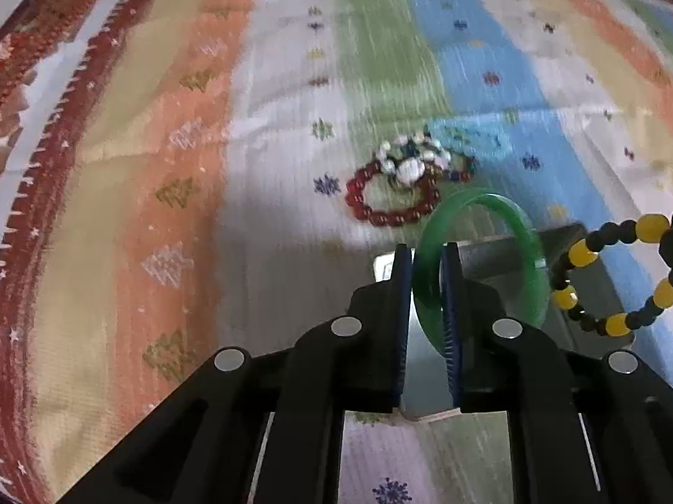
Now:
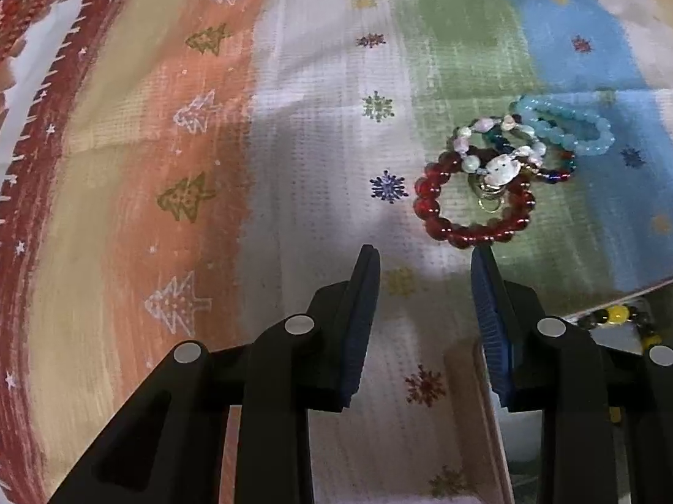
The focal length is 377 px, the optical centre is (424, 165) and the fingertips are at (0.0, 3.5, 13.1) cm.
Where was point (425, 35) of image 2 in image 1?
[360, 78]
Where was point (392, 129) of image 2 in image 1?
[332, 145]
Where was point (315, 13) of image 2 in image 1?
[278, 62]
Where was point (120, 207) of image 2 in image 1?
[125, 201]
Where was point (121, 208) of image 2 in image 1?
[126, 201]
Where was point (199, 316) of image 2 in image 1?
[184, 272]
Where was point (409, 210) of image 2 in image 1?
[342, 200]
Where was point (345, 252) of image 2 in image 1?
[293, 229]
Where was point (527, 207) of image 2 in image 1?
[433, 198]
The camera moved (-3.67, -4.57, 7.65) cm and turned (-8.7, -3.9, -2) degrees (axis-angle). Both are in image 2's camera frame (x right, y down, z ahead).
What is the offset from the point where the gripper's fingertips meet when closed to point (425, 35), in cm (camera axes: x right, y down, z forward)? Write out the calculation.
Same point in image 1: (360, 78)
Lens distortion: small
With the camera's turn undone = (360, 78) rotated by (8.7, 3.9, 2) degrees = (388, 14)
Shift in x = 388 - 425 = -37 px
Pixels from centre = 388 - 424 = -36 px
Depth = (focal length * move right - pixels from centre * move ahead) / shift = (377 * (-3.67) - (-36) * 7.65) / (-37) = (-1383.59 - (-275.4)) / (-37) = -1108.19 / (-37) = 30.0 cm
Right of the camera: about 0.1 cm
Down from the camera: about -10.8 cm
From the fingertips = (right, down, depth) - fingertips = (0.1, -10.8, 30.0) - (0.0, 3.5, 13.1) = (0.1, -14.3, 16.9) cm
Between the fingers? no
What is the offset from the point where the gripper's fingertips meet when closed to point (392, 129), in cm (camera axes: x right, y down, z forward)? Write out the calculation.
Same point in image 1: (332, 145)
Lens distortion: small
With the camera's turn undone = (332, 145) rotated by (8.7, 3.9, 2) degrees = (359, 85)
Shift in y = 85 - 129 = -44 px
Pixels from centre = 85 - 165 = -80 px
Depth = (focal length * move down - pixels from centre * move ahead) / shift = (377 * (-4.57) - (-80) * 7.65) / (-44) = (-1722.89 - (-612)) / (-44) = -1110.89 / (-44) = 25.2 cm
Right of the camera = (x - centre x) * depth / focal length = (392 - 424) * 25.2 / 377 = -2.1 cm
Down from the camera = (y - centre y) * depth / focal length = (129 - 165) * 25.2 / 377 = -2.4 cm
From the fingertips = (right, down, depth) - fingertips = (-2.1, -2.4, 25.2) - (0.0, 3.5, 13.1) = (-2.1, -5.9, 12.1) cm
Between the fingers? no
